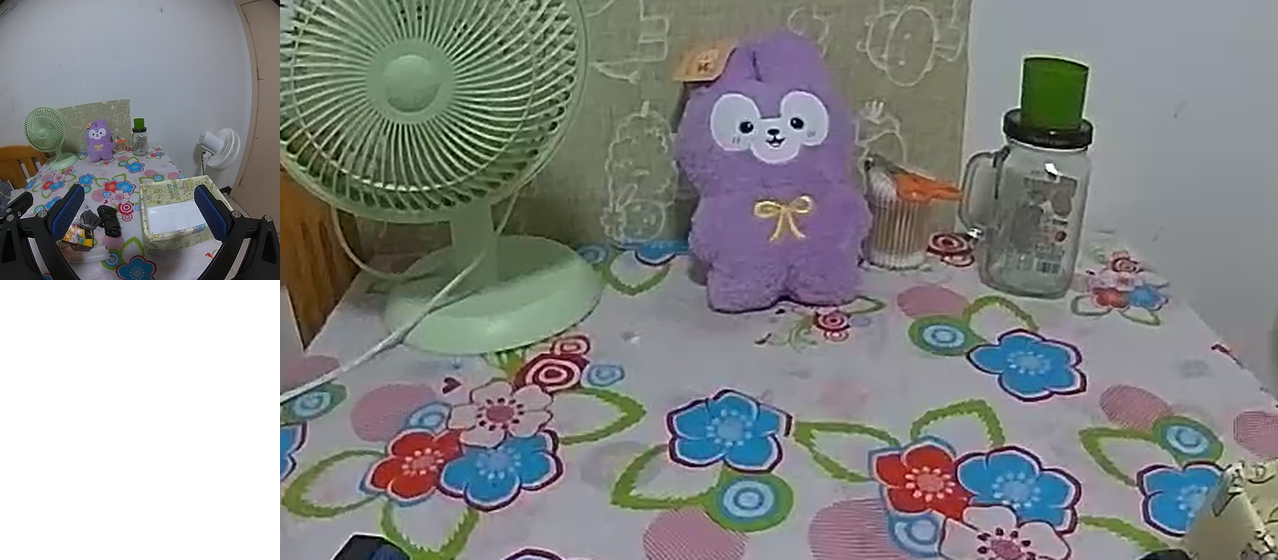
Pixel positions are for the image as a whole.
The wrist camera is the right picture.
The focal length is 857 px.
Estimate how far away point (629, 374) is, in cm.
57.4
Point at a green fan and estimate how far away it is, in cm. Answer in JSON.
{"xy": [423, 110], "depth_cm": 46.9}
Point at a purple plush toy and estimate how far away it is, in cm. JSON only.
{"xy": [773, 179], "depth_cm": 63.5}
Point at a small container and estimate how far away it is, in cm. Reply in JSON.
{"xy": [908, 220], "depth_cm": 70.4}
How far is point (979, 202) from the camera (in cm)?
75.9
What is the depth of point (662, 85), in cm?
71.6
